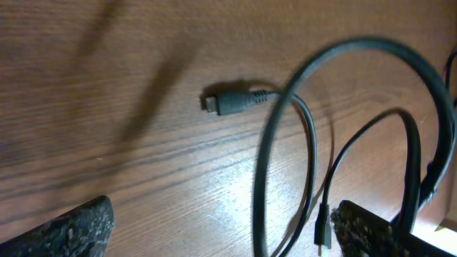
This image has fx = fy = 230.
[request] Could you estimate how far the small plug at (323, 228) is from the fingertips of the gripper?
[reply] 7.9 in
